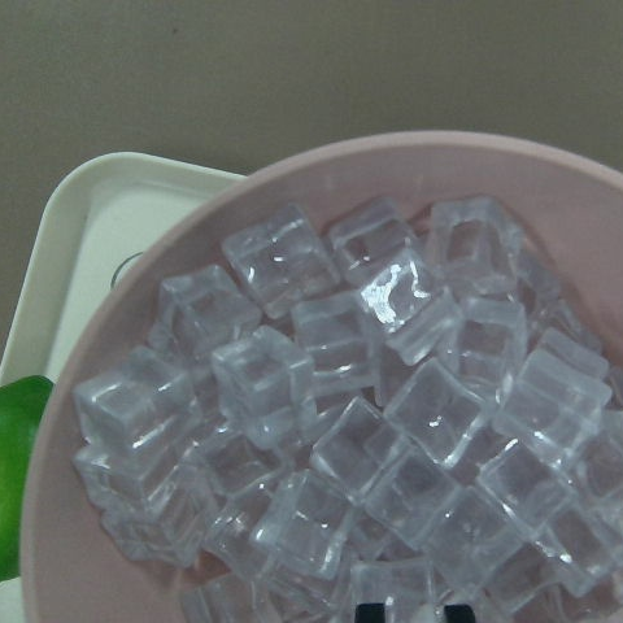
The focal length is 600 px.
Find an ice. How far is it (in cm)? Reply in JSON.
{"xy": [277, 256], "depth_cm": 16.7}
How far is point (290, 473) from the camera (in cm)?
17.4
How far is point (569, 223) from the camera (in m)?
0.164
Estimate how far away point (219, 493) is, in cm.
17.1
